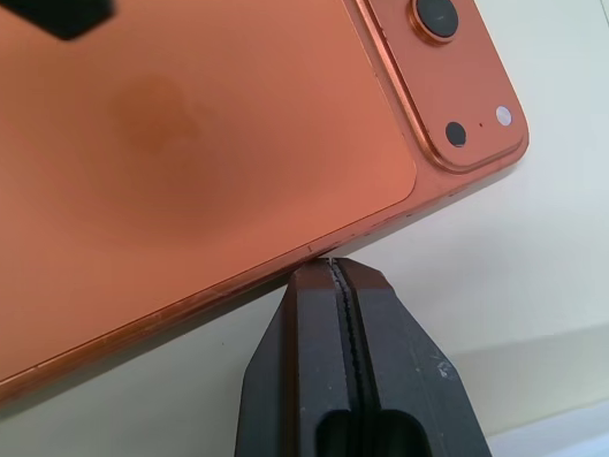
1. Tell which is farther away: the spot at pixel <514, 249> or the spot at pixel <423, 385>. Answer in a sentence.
Of the spot at pixel <514, 249> and the spot at pixel <423, 385>, the more distant from the viewpoint is the spot at pixel <514, 249>.
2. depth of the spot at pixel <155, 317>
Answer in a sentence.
Along the camera's viewing axis, the spot at pixel <155, 317> is 7.7 cm out.
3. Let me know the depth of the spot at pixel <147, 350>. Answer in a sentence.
Measured from the camera, the spot at pixel <147, 350> is 8.2 cm away.
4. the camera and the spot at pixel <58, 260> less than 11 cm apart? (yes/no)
yes
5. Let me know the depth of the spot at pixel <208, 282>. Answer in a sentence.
The range from the camera to the spot at pixel <208, 282> is 8.0 cm.
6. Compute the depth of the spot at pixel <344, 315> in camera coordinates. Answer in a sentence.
The spot at pixel <344, 315> sits 7.3 cm from the camera.
